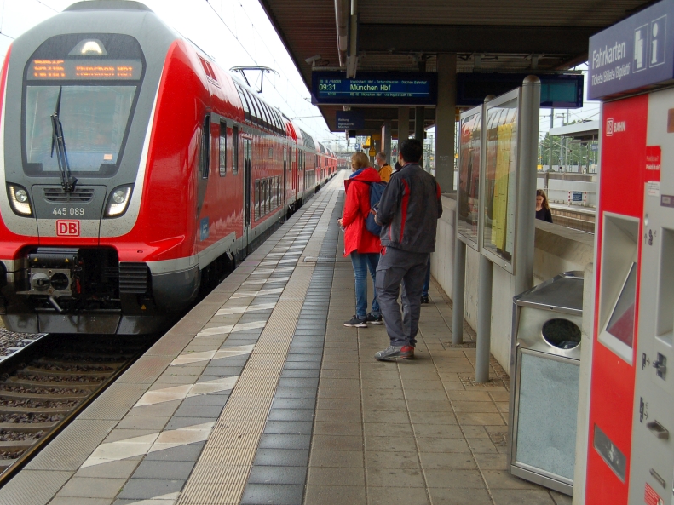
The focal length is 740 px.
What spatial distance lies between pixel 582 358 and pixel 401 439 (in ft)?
4.76

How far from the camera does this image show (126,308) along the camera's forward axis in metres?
7.11

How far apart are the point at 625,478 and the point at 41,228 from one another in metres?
5.81

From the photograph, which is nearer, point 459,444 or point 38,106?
point 459,444

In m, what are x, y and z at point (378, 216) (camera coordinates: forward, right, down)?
(5.76, 0.32, -0.28)

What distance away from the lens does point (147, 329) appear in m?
7.25

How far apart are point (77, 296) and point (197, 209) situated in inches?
60.8

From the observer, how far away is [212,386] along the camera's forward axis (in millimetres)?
5276

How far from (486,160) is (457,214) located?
1142 millimetres

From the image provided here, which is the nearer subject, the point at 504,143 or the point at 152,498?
the point at 152,498

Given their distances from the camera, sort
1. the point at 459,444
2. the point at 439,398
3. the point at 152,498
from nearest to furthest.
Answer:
the point at 152,498, the point at 459,444, the point at 439,398

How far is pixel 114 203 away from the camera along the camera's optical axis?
695 centimetres

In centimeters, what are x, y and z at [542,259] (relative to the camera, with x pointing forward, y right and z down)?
(504, 137, 4)

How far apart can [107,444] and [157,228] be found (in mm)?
3169

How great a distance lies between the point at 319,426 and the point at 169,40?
4.58m

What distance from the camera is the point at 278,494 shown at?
3581 millimetres

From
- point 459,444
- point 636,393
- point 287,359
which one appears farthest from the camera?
point 287,359

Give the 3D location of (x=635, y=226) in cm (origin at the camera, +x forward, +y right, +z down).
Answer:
(270, 106, -9)

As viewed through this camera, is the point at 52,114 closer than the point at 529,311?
No

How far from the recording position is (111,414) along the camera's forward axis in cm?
466

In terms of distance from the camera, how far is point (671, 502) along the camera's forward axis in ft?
7.66

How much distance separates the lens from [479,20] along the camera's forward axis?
993cm

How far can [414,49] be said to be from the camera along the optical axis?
10.7 metres
